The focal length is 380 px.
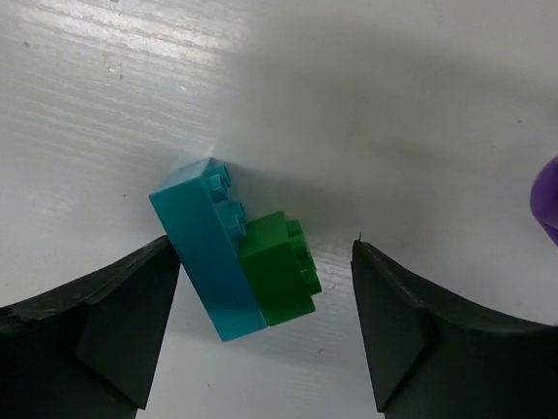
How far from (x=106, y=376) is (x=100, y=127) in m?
0.096

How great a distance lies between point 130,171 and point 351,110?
9.2cm

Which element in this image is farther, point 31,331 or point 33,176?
point 33,176

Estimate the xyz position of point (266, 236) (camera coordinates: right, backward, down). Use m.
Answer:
(-0.005, -0.145, 0.010)

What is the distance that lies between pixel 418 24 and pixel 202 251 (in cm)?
11.6

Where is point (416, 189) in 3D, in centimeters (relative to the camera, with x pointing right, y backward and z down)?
(5.9, -16.3, -0.9)

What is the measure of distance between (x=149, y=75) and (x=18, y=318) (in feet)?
0.331

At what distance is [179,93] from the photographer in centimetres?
14.5

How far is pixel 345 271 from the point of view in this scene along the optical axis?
174mm

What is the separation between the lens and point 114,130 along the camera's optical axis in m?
0.148

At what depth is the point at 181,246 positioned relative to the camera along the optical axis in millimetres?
133

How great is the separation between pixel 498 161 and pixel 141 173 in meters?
0.149

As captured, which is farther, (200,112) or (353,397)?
(353,397)

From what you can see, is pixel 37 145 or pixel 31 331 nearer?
pixel 31 331

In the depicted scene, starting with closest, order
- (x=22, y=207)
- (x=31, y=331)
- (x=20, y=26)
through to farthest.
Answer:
(x=31, y=331)
(x=20, y=26)
(x=22, y=207)

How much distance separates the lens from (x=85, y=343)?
0.081 metres

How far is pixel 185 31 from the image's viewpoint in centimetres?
13.8

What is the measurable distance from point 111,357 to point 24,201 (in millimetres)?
97

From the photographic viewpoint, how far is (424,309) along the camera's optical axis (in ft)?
0.262

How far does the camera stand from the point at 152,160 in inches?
6.03

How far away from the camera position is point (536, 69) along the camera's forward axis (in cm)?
14.9

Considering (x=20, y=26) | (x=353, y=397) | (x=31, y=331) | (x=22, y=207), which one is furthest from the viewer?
(x=353, y=397)

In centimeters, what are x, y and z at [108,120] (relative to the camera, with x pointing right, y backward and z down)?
(-6.6, -14.7, -3.5)
